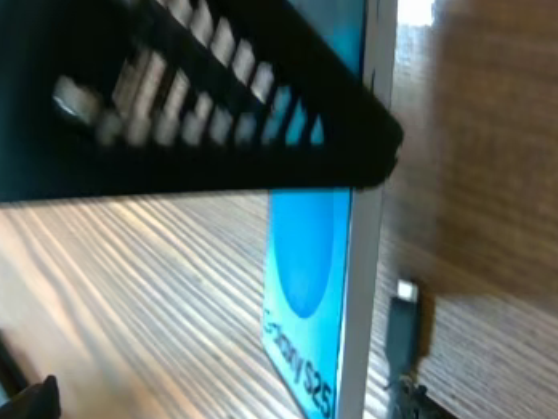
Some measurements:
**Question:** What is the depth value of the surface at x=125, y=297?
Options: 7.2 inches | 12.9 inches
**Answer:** 12.9 inches

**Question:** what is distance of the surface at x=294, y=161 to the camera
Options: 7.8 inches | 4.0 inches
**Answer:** 4.0 inches

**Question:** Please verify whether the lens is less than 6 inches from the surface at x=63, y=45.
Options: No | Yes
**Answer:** Yes

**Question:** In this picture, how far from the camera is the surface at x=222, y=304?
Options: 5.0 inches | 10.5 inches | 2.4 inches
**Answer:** 10.5 inches

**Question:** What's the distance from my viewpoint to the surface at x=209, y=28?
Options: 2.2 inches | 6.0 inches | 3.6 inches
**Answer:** 3.6 inches

